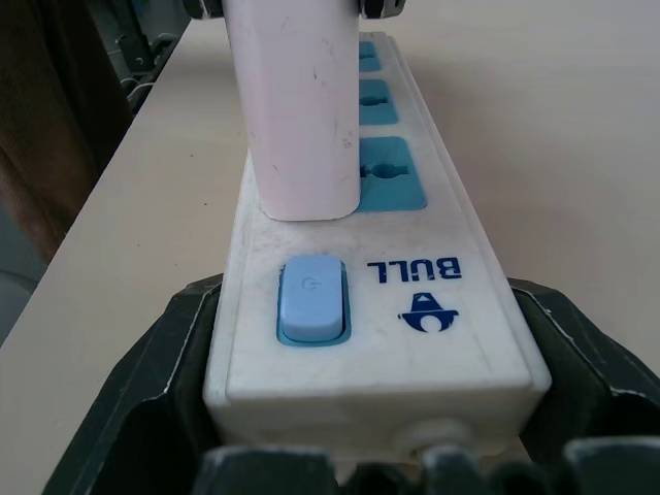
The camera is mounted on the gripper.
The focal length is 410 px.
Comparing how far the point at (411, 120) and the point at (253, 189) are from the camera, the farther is the point at (411, 120).
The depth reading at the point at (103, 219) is 14.3 centimeters.
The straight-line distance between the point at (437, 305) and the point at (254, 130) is 4.7 centimeters.
